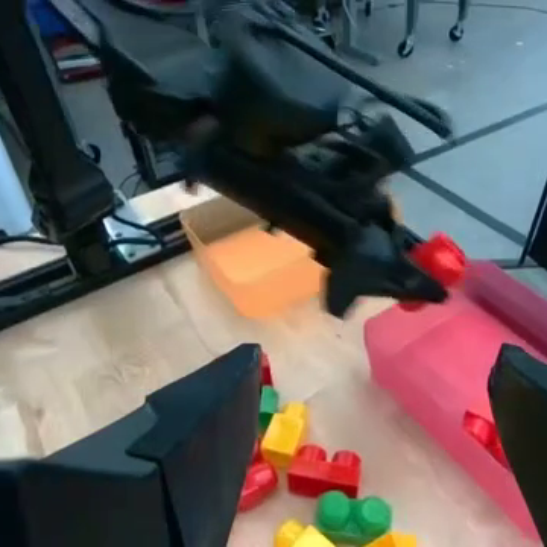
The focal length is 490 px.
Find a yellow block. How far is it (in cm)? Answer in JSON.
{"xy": [281, 441], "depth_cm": 44.8}
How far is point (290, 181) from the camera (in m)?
0.331
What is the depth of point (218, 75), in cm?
28.9
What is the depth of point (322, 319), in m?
0.600
